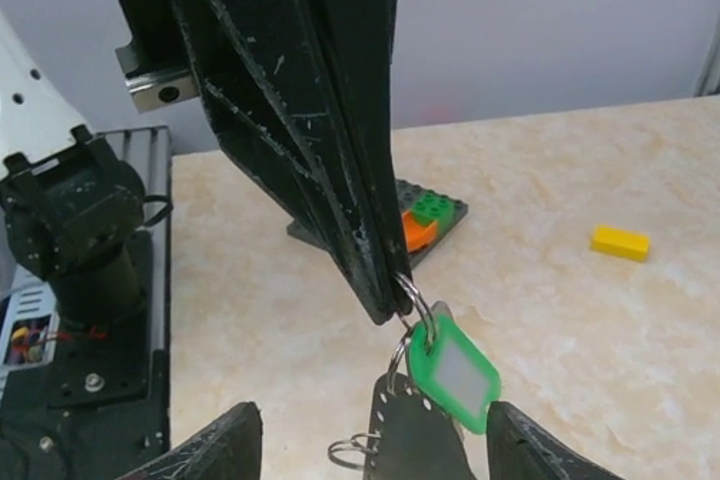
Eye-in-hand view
In the left-right direction, the green-headed tag located at (455, 377) is displaced from the claw by twenty millimetres to the right.
